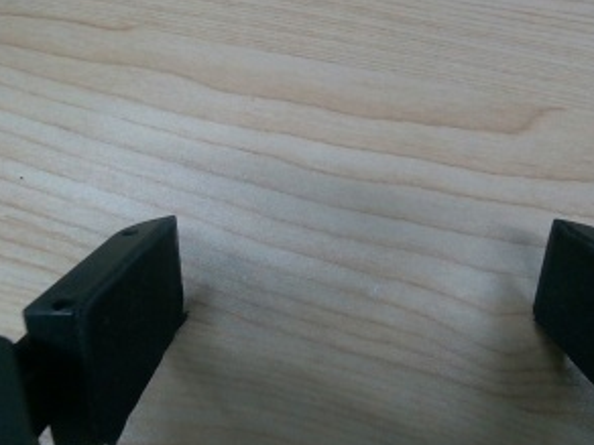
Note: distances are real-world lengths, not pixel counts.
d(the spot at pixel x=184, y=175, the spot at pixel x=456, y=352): 81 mm
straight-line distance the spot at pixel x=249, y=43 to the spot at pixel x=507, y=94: 81 mm
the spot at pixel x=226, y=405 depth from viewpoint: 92 mm
